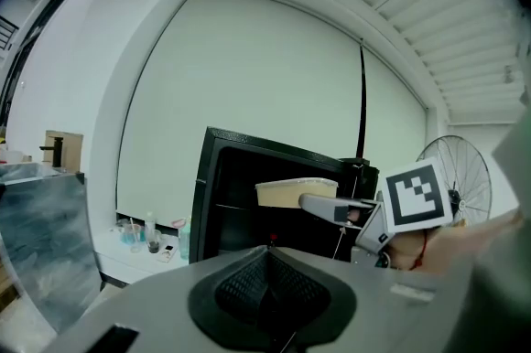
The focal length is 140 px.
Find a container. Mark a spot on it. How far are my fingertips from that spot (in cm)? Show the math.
Where the fingertips would meet: pixel (272, 241), depth ~ 11.0 cm
Container: pixel (282, 194), depth ~ 26.5 cm
Ahead = object depth - fingertip depth = 26.5 - 11.0 = 15.5 cm
Right of the fingertips ~ 3.0 cm
Down from the fingertips ~ -2.3 cm
Total distance = sqrt(ahead**2 + right**2 + down**2) = sqrt(15.5**2 + 3.0**2 + (-2.3)**2) = 16.0 cm
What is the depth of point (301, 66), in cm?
84.3
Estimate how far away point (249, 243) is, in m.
0.57
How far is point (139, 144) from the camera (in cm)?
69.5
